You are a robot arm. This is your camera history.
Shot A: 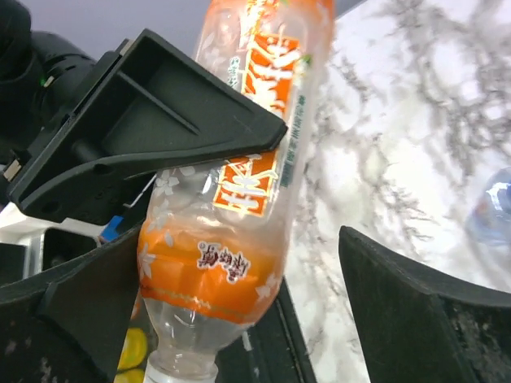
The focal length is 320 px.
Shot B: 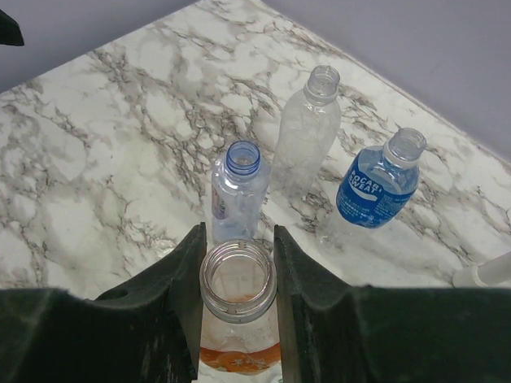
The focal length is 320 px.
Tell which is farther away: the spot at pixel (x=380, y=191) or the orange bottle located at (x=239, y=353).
the spot at pixel (x=380, y=191)

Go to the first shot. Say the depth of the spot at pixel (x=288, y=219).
13.8 centimetres

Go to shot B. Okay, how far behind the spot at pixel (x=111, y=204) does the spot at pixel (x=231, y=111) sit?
9.9 centimetres

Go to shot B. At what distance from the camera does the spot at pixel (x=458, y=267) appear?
43.5 centimetres

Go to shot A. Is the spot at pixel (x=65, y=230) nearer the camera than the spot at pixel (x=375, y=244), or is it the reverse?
the spot at pixel (x=375, y=244)

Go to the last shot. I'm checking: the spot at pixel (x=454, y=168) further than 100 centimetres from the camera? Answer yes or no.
no

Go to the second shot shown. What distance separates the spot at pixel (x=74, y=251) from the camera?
39.9 centimetres

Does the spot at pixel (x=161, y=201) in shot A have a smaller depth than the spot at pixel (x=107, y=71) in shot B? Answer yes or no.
yes

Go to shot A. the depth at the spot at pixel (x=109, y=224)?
20.1 centimetres

